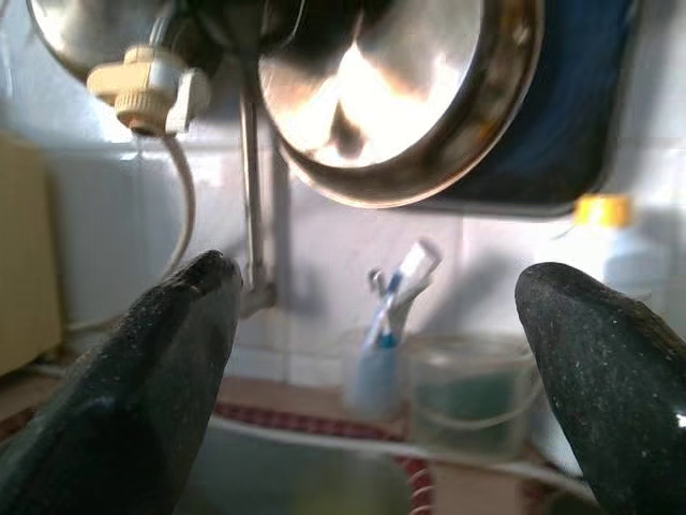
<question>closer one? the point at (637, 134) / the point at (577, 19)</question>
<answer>the point at (577, 19)</answer>
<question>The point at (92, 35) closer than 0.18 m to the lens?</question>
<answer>no</answer>
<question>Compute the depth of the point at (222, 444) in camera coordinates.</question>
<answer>approximately 0.429 m</answer>
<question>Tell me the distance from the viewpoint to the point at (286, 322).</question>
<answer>approximately 0.495 m</answer>
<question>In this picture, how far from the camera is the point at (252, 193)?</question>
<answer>approximately 0.450 m</answer>
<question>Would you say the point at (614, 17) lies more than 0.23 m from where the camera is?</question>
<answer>yes</answer>
